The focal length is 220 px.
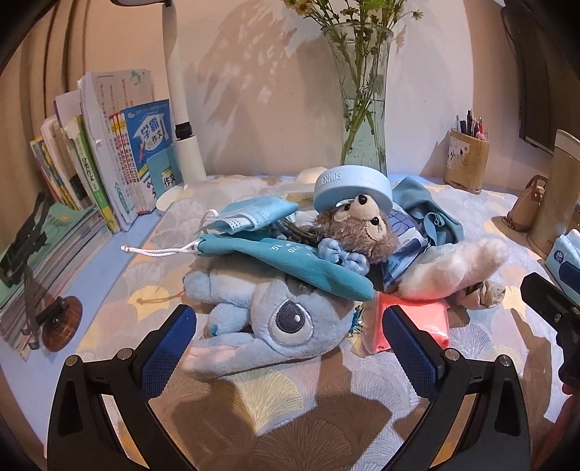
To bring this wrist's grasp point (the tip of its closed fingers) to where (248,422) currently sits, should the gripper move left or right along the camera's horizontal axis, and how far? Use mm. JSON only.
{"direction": "left", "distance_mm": 24}

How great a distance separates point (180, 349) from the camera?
0.279ft

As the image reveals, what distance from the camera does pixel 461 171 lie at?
0.322 meters

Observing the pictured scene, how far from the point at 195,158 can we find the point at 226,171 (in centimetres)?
8.7

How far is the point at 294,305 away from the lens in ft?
0.394

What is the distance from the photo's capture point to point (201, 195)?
32.7 cm

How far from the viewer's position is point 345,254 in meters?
0.157

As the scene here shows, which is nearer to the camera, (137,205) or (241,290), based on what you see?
(241,290)

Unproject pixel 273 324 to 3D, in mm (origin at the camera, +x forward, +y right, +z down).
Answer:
(118, -8, 46)

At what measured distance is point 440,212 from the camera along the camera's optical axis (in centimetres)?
17.4

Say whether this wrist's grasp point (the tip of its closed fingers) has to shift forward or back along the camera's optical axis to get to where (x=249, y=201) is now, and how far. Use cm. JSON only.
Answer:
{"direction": "forward", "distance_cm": 4.8}

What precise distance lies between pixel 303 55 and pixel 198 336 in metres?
0.449

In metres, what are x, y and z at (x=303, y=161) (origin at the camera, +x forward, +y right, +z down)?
(0.427, 0.033, -0.161)

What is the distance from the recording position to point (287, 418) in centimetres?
10.4

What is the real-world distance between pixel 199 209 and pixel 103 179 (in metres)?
0.183

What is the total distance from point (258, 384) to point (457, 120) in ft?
1.722

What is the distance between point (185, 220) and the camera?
0.293 metres

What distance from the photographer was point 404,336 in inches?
3.15

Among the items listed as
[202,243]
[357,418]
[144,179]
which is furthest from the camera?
[144,179]

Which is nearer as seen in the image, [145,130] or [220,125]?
[145,130]

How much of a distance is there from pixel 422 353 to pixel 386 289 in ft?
0.367

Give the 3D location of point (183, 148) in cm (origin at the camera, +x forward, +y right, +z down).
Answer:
(35.3, -19.1, -17.2)

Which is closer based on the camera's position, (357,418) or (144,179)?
(357,418)

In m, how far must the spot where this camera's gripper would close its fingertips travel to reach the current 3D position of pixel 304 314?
0.016

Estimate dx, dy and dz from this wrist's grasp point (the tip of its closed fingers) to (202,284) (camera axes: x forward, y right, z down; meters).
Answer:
(0.022, -0.062, -0.003)

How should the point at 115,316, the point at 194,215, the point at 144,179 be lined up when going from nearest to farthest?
1. the point at 115,316
2. the point at 194,215
3. the point at 144,179

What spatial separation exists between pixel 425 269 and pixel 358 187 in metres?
0.073
